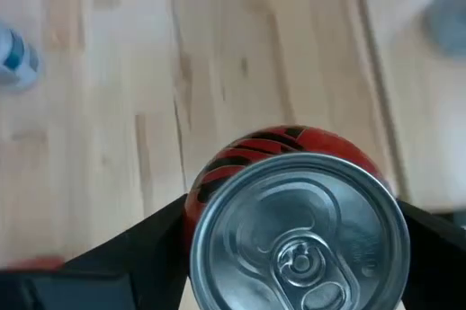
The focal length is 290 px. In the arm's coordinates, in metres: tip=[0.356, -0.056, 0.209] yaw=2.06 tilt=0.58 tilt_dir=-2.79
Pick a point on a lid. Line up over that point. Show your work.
Lid: pixel (300, 251)
Spot straight below the gripper: (293, 209)
Error right in the image ≈ -0.004 m
Error up in the image ≈ -0.012 m
Image right, in the arm's axes = (cos(yaw), sin(yaw)) = (cos(2.06), sin(2.06)) = (-0.470, 0.883)
Image up, in the arm's axes = (-sin(yaw), cos(yaw)) = (-0.883, -0.470)
Move = error right * image right + error up * image up = -0.004 * (-0.470, 0.883) + (-0.012) * (-0.883, -0.470) = (0.012, 0.002) m
Target = tip + move = (0.356, -0.056) + (0.012, 0.002) = (0.368, -0.054) m
Length of the move = sqrt(0.012^2 + 0.002^2) = 0.012 m
Lined up before the move (within 0.02 m)? 0.012 < 0.02, so yes
